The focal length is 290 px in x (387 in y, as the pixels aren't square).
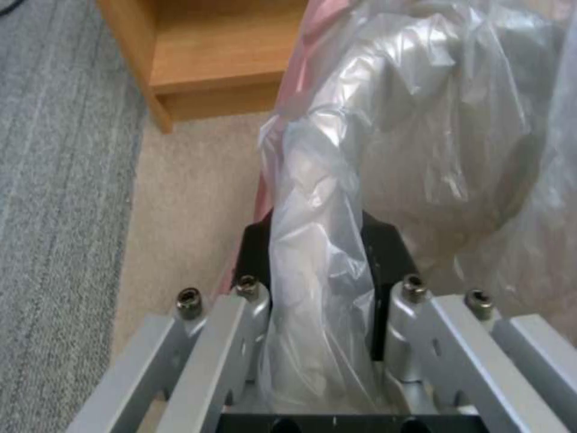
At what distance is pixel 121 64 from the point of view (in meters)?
0.483

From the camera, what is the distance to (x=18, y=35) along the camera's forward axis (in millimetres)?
517

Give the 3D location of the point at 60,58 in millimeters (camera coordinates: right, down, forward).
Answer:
(-385, -200, 494)

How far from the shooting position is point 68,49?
501mm

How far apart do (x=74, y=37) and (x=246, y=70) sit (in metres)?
0.361

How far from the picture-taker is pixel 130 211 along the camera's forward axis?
0.390 metres

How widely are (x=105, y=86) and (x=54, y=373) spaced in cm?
32.3

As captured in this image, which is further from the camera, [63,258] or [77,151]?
[77,151]

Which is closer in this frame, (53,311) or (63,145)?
(53,311)

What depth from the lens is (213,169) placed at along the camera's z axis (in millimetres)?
403

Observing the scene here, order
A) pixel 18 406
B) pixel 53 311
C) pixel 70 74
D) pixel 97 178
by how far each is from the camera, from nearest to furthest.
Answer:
pixel 18 406, pixel 53 311, pixel 97 178, pixel 70 74

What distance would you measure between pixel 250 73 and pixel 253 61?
0.57 inches

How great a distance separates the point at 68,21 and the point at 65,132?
19.5cm

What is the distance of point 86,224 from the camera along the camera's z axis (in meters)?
0.387

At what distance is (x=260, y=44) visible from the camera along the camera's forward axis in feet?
1.259

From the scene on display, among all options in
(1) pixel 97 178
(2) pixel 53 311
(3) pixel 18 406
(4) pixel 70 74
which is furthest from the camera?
(4) pixel 70 74

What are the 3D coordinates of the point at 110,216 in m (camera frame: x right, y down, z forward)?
(-0.236, 0.001, 0.389)

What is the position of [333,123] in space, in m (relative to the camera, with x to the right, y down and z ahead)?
(0.017, -0.026, 0.111)

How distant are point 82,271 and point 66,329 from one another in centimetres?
5.3

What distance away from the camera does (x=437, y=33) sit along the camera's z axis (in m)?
0.128

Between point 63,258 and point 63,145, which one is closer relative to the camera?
point 63,258

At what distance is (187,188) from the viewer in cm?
39.5

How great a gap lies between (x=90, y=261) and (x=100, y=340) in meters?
0.080
